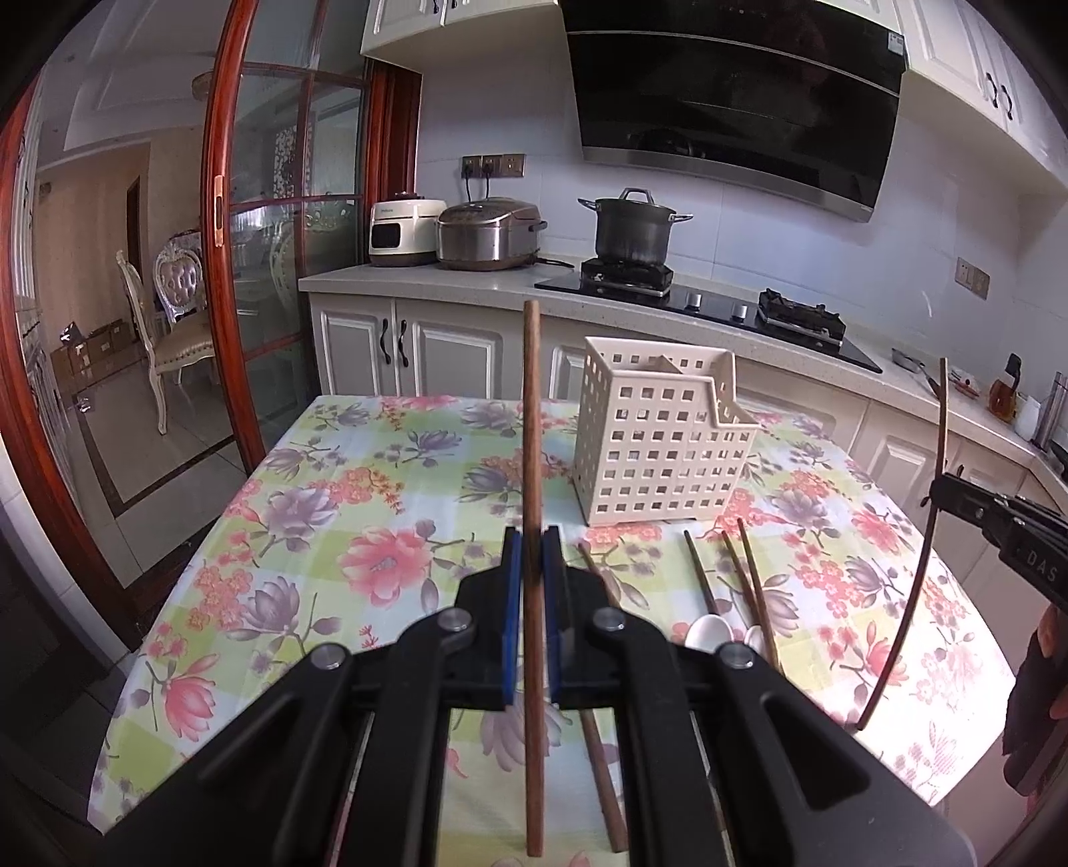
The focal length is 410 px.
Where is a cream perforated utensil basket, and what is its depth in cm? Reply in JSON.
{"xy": [665, 435], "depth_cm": 31.2}
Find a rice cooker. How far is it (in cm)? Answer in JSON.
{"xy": [402, 224], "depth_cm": 110.2}
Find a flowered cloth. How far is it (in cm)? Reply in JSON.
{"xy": [358, 528], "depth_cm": 33.2}
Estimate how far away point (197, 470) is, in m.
1.49
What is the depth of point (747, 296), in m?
1.10
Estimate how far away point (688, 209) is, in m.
1.08
